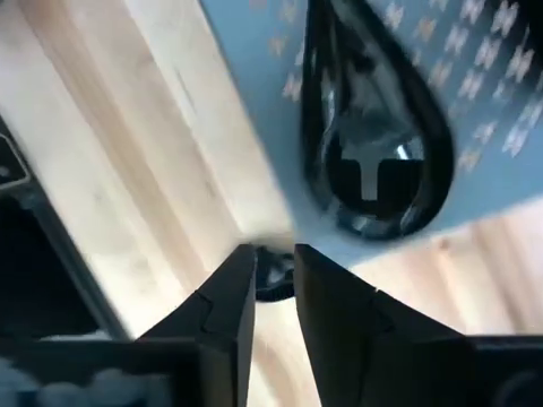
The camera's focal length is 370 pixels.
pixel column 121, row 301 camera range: 33 cm
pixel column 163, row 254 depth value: 32 cm
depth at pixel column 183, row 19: 27 cm
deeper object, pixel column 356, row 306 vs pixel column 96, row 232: pixel column 96, row 232
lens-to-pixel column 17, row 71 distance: 28 cm
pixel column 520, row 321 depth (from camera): 31 cm
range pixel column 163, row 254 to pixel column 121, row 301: 6 cm
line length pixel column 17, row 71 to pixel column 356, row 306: 33 cm
